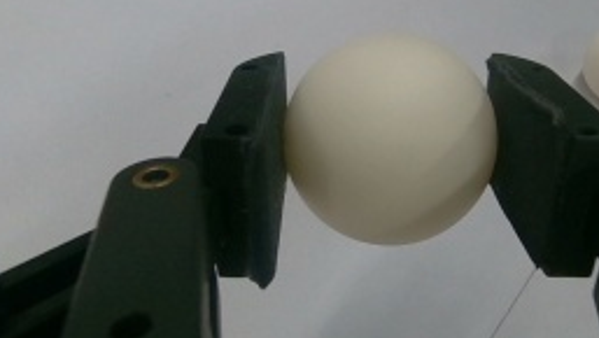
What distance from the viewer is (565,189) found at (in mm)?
78

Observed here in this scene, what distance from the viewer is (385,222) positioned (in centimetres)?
9.9

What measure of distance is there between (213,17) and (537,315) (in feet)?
0.639

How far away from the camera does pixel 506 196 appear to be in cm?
9.8

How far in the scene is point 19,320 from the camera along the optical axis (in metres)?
0.072

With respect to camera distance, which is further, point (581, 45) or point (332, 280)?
point (581, 45)

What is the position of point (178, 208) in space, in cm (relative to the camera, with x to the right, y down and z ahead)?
(-1.6, 0.5, 7.3)

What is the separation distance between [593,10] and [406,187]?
0.239 meters

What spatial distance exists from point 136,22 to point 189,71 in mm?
41

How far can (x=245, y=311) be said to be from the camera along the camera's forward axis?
0.179m

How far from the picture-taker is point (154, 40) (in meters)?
0.241

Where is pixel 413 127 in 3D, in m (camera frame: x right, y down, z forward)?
(0.022, -0.008, 0.094)

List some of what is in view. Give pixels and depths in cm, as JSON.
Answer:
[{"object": "cream ping-pong ball", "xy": [390, 138], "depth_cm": 9.5}]

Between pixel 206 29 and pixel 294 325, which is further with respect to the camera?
pixel 206 29

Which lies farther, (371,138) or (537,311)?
(537,311)

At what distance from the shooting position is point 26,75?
228 millimetres

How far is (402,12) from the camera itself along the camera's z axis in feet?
0.838
